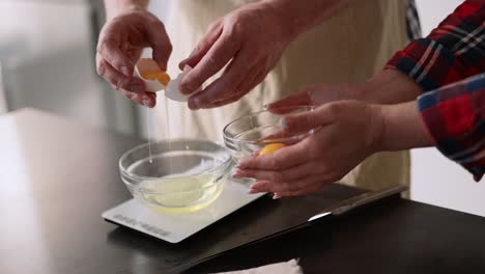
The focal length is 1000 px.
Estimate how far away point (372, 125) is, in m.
1.091
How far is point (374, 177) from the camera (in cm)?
154.2
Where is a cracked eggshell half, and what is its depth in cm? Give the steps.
Position in the image: (176, 85)
Edges: (173, 100), (188, 65)
Size in the image = √((188 - 173)² + (100 - 65)²) = 38 px
True size ≈ 4.6 cm
Distance from the camera = focal length · true size / size in the image = 1000 · 4.6 / 38 = 121.1 cm
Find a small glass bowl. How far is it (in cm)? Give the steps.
Position in the image: (175, 173)
Edges: (121, 176), (228, 170)
Size in the image = √((228 - 121)² + (176 - 170)²) = 107 px
True size ≈ 13.7 cm
Distance from the camera = focal length · true size / size in the image = 1000 · 13.7 / 107 = 128.0 cm
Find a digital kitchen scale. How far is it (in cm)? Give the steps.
Position in the image: (180, 221)
Edges: (106, 219), (263, 194)
Size in the image = √((263 - 106)² + (219 - 194)²) = 159 px
True size ≈ 19.4 cm
Distance from the camera = focal length · true size / size in the image = 1000 · 19.4 / 159 = 122.0 cm
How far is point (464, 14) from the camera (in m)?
1.241
